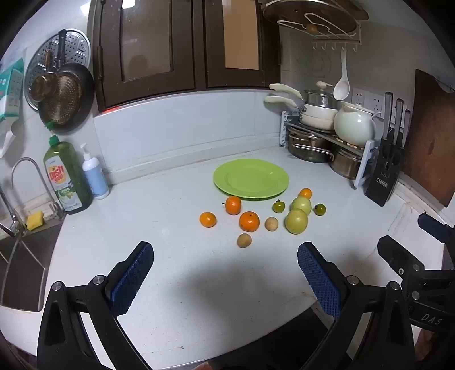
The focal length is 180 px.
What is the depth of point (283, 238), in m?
0.338
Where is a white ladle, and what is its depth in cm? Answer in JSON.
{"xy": [341, 89], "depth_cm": 45.7}
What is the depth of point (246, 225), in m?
0.343
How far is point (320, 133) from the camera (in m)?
0.540
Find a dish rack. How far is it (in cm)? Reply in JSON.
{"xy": [289, 117], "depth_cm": 67.7}
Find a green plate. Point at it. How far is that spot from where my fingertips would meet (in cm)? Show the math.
Where the fingertips would meet: pixel (225, 238), depth ≈ 13.1 cm
Green plate: pixel (250, 179), depth ≈ 52.4 cm
Ahead = object depth − fingertip depth = 52.4 − 13.1 = 39.3 cm
Right of the fingertips ≈ 7.5 cm
Down from the fingertips ≈ -7.5 cm
Distance = √(ahead² + right² + down²) = √(39.3² + 7.5² + (-7.5)²) = 40.7 cm
